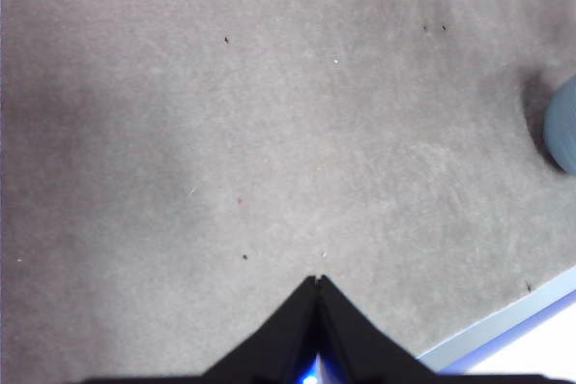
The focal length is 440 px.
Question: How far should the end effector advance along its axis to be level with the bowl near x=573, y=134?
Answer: around 29.2 centimetres

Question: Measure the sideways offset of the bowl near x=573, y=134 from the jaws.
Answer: 23.2 centimetres right

